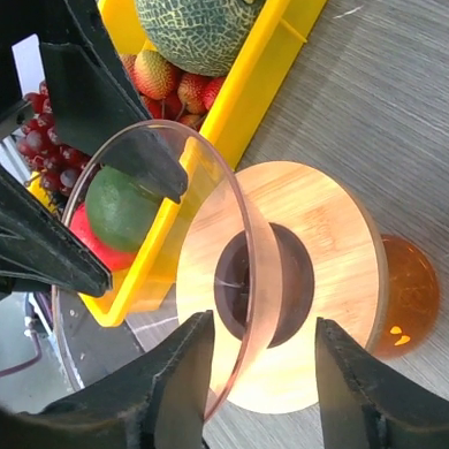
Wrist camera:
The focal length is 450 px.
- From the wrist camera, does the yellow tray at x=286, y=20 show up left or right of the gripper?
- right
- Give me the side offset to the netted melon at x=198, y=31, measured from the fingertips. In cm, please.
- 5.2 cm left
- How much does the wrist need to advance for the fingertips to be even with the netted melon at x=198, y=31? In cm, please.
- 26.8 cm
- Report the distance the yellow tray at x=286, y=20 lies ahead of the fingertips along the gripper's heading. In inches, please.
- 11.4 in
